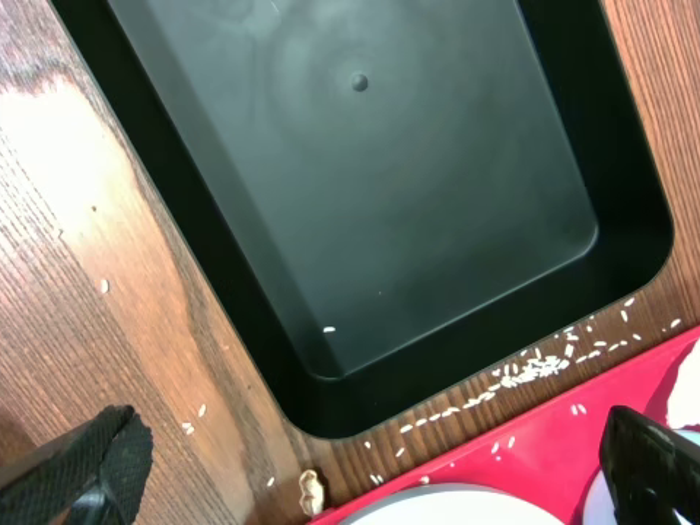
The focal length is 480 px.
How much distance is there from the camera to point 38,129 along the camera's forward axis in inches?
8.31

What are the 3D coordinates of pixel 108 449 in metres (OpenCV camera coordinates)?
(-0.042, 0.033, 0.084)

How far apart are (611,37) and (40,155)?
245 mm

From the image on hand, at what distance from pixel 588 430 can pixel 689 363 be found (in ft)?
0.214

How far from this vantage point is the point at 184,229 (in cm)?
18.9

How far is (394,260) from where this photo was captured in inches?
9.06

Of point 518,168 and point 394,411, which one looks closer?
point 394,411

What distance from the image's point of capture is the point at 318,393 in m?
0.228

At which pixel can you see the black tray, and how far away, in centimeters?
(375, 174), 22.2 centimeters

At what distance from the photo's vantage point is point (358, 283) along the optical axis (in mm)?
230

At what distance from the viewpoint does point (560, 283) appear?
0.229 meters

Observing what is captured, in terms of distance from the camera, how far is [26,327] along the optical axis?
8.83 inches

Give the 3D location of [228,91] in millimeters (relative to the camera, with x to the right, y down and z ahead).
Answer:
(-53, -75, 211)

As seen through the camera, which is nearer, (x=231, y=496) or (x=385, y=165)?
(x=385, y=165)

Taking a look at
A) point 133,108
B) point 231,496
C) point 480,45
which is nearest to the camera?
point 133,108

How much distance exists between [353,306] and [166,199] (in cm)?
9.7

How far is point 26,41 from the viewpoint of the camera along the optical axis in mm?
205

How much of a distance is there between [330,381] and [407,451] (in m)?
0.060
